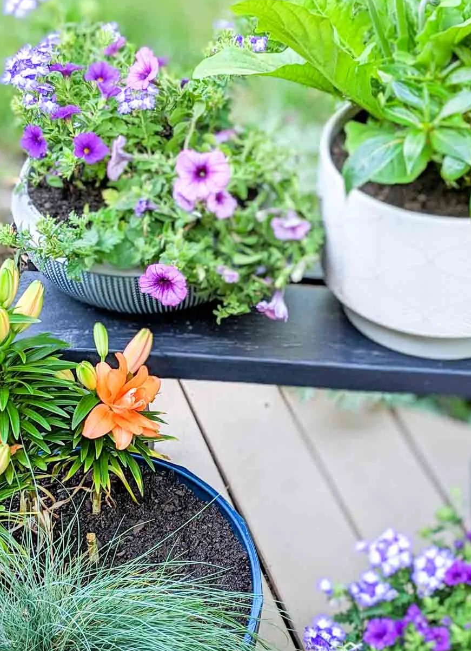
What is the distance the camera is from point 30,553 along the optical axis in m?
1.14

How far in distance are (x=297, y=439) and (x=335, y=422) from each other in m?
0.13

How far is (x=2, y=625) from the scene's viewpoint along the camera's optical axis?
1.08 metres

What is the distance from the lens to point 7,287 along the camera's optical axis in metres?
1.12

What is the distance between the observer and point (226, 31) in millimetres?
1145

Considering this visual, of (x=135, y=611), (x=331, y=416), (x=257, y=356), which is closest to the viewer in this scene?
(x=135, y=611)

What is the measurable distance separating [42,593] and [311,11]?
637mm

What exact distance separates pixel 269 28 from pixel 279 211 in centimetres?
23

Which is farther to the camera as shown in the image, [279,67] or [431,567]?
[431,567]

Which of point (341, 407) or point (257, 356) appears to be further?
point (341, 407)

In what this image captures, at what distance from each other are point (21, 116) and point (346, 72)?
1.15ft

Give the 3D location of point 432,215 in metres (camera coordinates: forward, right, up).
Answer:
(1.18, 0.21, 0.12)

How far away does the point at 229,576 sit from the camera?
3.82 feet

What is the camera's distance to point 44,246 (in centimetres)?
118

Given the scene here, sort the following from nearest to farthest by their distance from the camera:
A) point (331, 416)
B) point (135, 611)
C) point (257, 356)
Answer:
point (135, 611), point (257, 356), point (331, 416)

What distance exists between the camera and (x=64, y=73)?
3.93 feet

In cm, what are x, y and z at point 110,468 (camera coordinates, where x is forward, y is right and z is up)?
(117, -13, -15)

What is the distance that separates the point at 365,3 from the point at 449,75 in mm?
128

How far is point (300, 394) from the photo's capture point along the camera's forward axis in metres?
1.64

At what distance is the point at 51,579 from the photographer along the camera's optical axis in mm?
1105

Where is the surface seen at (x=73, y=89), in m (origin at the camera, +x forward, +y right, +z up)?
(1.20, -0.17, 0.25)

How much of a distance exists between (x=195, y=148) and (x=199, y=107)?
73 mm

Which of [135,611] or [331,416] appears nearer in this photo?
[135,611]
